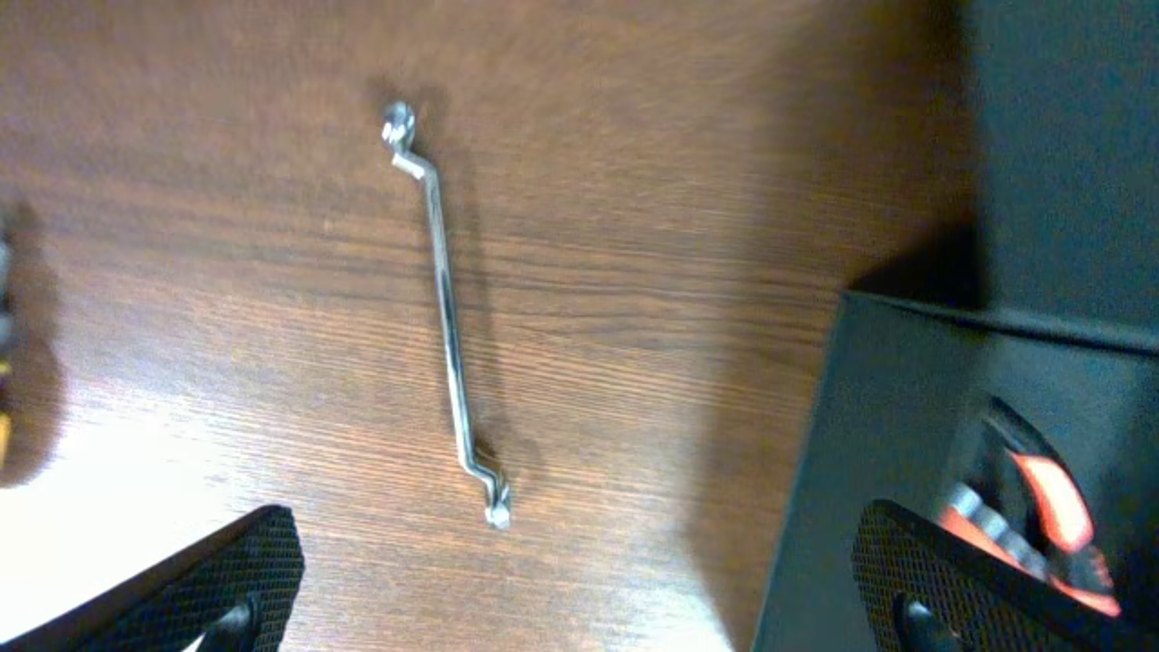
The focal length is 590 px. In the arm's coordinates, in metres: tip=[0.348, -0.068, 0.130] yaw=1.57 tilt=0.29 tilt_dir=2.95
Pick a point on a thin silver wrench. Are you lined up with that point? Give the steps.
Thin silver wrench: at (408, 162)
Going straight down, the gripper lands at: (558, 350)
Offset right in the image ≈ -0.053 m
Offset up in the image ≈ 0.070 m
Image right, in the arm's axes = (cos(yaw), sin(yaw)) = (cos(1.57), sin(1.57)) = (0.001, 1.000)
Image up, in the arm's axes = (-sin(yaw), cos(yaw)) = (-1.000, 0.001)
Move = offset right × image right + offset up × image up = -0.053 × (0.001, 1.000) + 0.070 × (-1.000, 0.001) = (-0.070, -0.053) m
Goal = tip + move = (0.348, -0.068) + (-0.070, -0.053) = (0.278, -0.121) m
Distance to move = √((-0.070)² + (-0.053)²) = 0.088 m
Lined up (within 0.02 m)? 0.088 ≥ 0.02, so no
